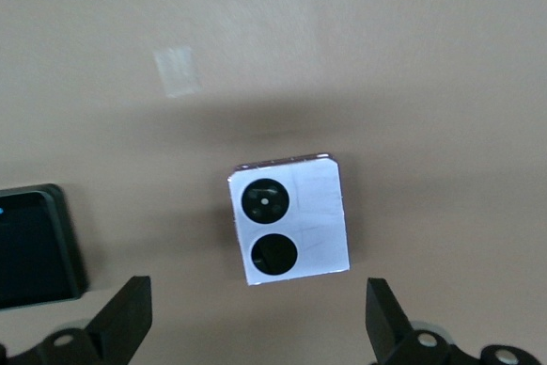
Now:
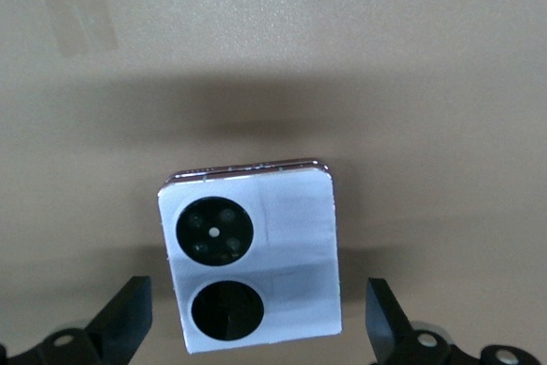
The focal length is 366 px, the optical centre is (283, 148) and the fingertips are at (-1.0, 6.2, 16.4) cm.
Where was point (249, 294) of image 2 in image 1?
[287, 243]
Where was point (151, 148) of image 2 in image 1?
[221, 149]
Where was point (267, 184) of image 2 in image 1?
[297, 170]
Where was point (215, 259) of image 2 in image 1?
[265, 219]
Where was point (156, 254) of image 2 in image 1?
[224, 219]
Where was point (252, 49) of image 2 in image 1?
[283, 84]
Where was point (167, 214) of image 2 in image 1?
[235, 191]
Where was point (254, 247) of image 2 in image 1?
[290, 211]
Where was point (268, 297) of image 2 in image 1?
[300, 244]
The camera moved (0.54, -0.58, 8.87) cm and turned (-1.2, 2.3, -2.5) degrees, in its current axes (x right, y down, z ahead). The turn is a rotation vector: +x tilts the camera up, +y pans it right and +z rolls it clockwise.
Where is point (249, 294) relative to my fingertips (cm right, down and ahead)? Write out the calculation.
Match in image 1: (287, 243)
Lens distortion: small
Corrected for the turn = (287, 243) rotated by (1.2, -2.3, 2.5) degrees = (268, 235)
Shift in y = 235 - 294 = -59 px
Pixels from centre = 235 - 148 = 87 px
Depth = (focal length * move down - pixels from centre * move ahead) / shift = (366 * (-0.58) - 87 * 8.87) / (-59) = (-212.28 - 771.69) / (-59) = -983.97 / (-59) = 16.7 cm
Right of the camera = (x - centre x) * depth / focal length = (249 - 283) * 16.7 / 366 = -1.6 cm
Down from the camera = (y - centre y) * depth / focal length = (294 - 148) * 16.7 / 366 = 6.7 cm
From the fingertips = (right, down, depth) - fingertips = (-1.6, 6.7, 16.7) - (-1.0, 6.2, 16.4) = (-0.6, 0.5, 0.3) cm
Is that point where the fingertips would close? yes
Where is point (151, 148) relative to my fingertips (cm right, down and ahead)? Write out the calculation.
Match in image 1: (221, 149)
Lens distortion: small
Corrected for the turn = (221, 149) rotated by (1.2, -2.3, 2.5) degrees = (206, 138)
Shift in x = 206 - 151 = 55 px
Pixels from centre = 206 - 283 = -77 px
Depth = (focal length * move right - pixels from centre * move ahead) / shift = (366 * 0.54 - (-77) * 8.87) / 55 = (197.64 - (-682.99)) / 55 = 880.63 / 55 = 16.0 cm
Right of the camera = (x - centre x) * depth / focal length = (151 - 283) * 16.0 / 366 = -5.8 cm
Down from the camera = (y - centre y) * depth / focal length = (148 - 148) * 16.0 / 366 = 0.0 cm
From the fingertips = (right, down, depth) - fingertips = (-5.8, 0.0, 16.0) - (-1.0, 6.2, 16.4) = (-4.8, -6.2, -0.4) cm
Is that point where the fingertips would close? no
